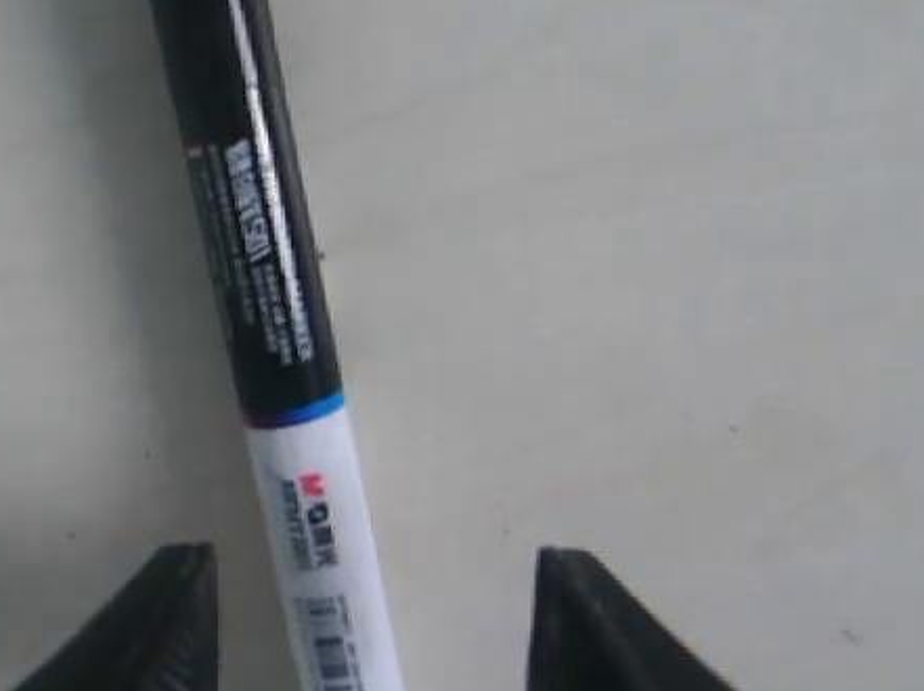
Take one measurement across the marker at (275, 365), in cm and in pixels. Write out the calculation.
Actual span ≈ 1.4 cm
Edge pixels: (233, 375), (335, 352)
Apparent span = √((335 − 233)² + (375 − 352)²) = 105 px
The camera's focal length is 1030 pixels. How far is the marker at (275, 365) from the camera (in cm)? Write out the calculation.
Distance from the camera = focal length × actual span ÷ apparent span = 1030 × 1.4 ÷ 105 = 13.7 cm
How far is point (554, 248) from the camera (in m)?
0.145
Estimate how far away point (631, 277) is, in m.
0.146
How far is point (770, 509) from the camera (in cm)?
15.5
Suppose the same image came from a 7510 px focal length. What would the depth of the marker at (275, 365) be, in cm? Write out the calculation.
Distance from the camera = focal length × actual span ÷ apparent span = 7510 × 1.4 ÷ 105 = 100.1 cm
